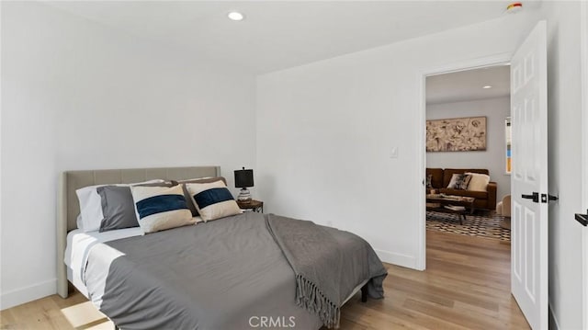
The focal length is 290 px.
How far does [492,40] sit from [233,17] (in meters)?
2.38

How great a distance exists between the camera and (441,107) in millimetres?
6824

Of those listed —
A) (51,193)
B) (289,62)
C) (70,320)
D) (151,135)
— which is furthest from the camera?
(289,62)

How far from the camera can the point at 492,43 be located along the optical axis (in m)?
2.69

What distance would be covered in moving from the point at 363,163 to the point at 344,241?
147 centimetres

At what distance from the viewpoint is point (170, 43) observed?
10.7 feet

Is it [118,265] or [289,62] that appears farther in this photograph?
[289,62]

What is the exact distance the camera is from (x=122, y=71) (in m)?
2.96

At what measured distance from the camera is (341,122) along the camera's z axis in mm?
3682

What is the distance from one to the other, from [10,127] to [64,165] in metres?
0.46

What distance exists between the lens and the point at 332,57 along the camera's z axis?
3.71 m

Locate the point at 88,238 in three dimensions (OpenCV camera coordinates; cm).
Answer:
(-158, 56, 225)

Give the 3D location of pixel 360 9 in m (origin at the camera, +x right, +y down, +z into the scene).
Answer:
(0.58, -1.34, 2.53)

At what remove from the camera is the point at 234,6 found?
8.11 ft

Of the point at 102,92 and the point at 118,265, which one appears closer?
the point at 118,265

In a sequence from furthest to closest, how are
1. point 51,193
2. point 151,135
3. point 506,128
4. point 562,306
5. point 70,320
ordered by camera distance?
1. point 506,128
2. point 151,135
3. point 51,193
4. point 70,320
5. point 562,306

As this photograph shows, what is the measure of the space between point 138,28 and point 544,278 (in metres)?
3.85

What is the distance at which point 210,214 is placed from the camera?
282 cm

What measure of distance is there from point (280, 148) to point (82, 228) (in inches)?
99.6

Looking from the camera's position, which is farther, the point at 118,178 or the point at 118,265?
the point at 118,178

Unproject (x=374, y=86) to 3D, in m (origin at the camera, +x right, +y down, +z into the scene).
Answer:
(0.94, -0.91, 3.41)

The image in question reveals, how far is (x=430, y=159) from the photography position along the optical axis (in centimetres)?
700

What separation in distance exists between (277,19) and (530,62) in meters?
2.02
